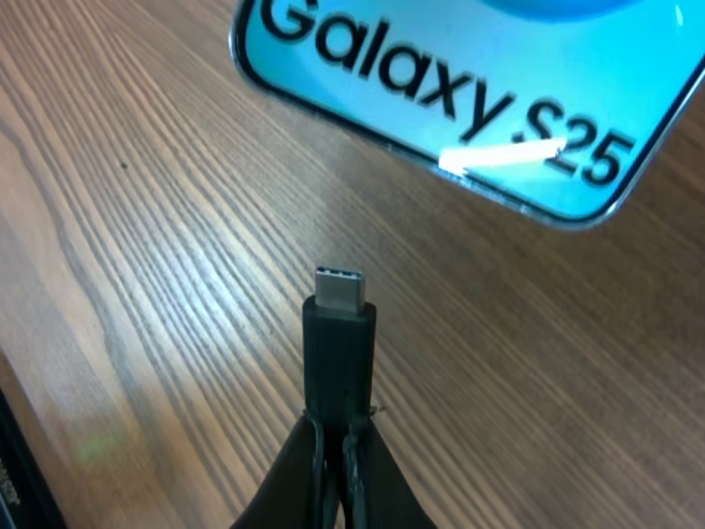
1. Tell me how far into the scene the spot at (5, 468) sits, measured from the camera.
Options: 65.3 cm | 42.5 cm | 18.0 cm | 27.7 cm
27.7 cm
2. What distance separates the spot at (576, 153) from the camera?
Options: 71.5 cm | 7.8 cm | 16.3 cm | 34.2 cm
7.8 cm
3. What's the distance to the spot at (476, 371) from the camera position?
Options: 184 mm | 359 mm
184 mm
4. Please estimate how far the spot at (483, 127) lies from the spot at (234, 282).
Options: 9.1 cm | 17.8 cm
17.8 cm
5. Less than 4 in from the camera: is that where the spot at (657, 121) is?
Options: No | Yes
Yes
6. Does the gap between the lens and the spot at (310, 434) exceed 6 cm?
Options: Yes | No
Yes
